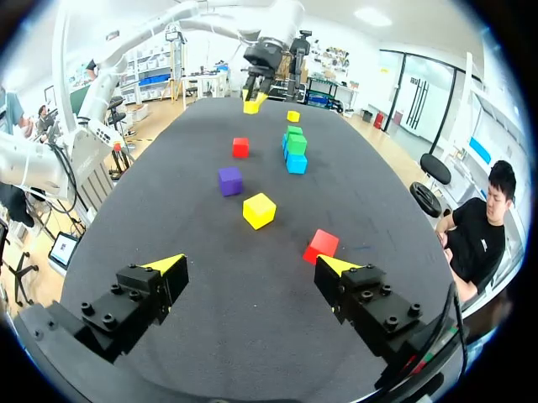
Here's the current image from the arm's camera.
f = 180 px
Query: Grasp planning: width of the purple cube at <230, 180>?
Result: 3cm
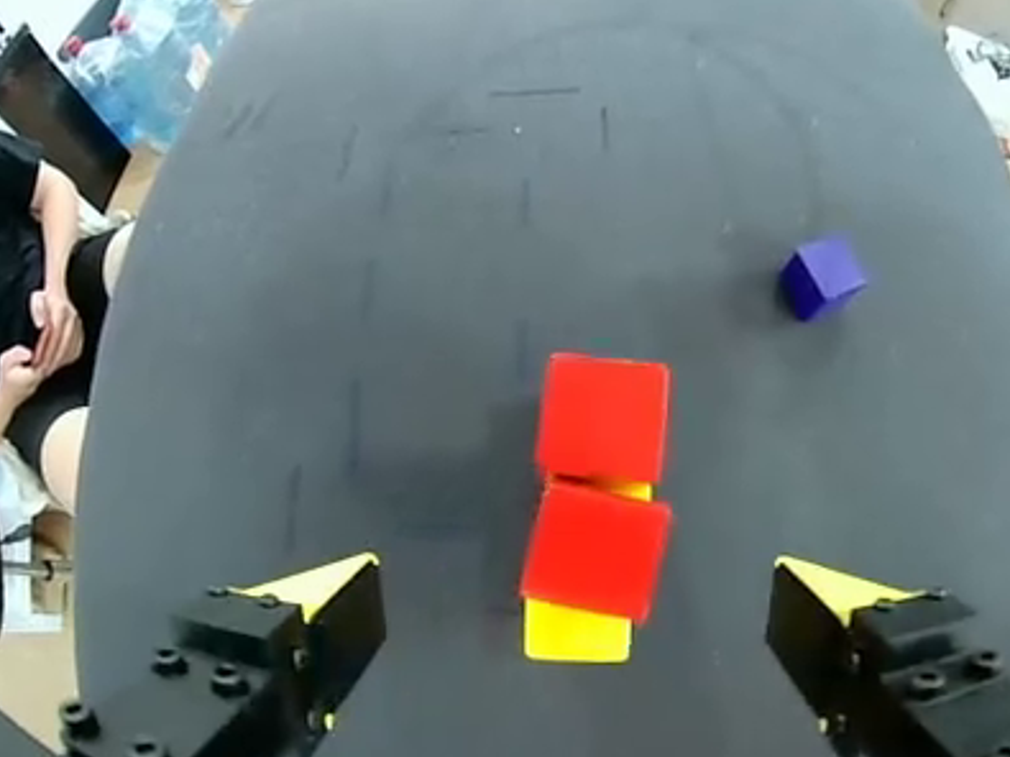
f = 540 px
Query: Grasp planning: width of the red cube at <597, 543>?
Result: 3cm
